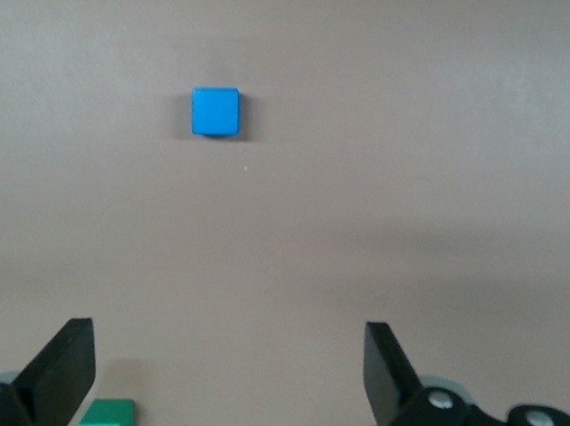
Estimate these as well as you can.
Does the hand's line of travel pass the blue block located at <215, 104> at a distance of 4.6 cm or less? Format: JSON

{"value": false}

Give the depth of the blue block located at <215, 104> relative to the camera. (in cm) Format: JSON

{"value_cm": 49.4}

